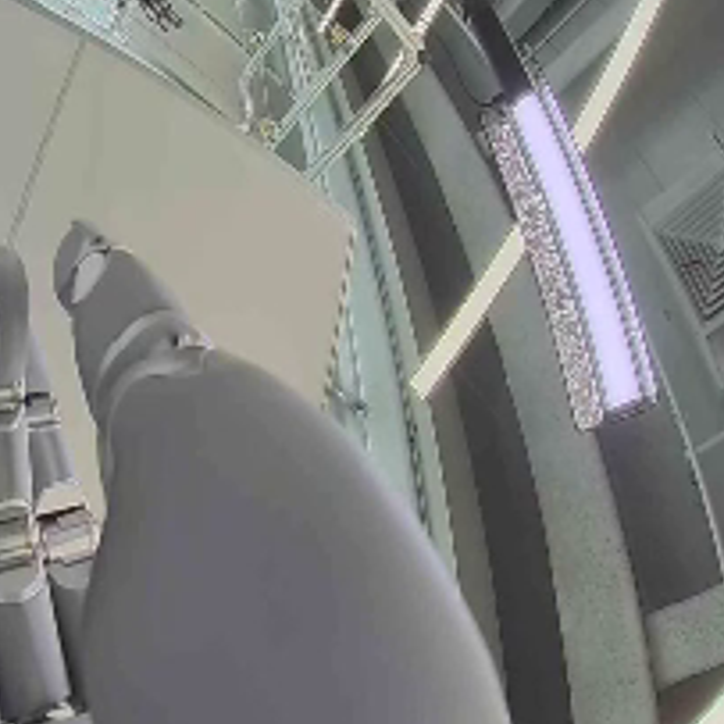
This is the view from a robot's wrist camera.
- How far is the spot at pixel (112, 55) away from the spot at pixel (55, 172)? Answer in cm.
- about 31.6 cm
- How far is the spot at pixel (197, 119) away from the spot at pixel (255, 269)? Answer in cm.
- about 37.2 cm
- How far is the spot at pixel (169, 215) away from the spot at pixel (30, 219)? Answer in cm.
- about 36.0 cm
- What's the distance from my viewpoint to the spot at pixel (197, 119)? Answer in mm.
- about 1228 mm
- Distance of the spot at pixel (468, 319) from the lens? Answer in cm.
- about 189.2 cm
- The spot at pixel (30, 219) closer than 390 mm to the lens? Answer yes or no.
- no
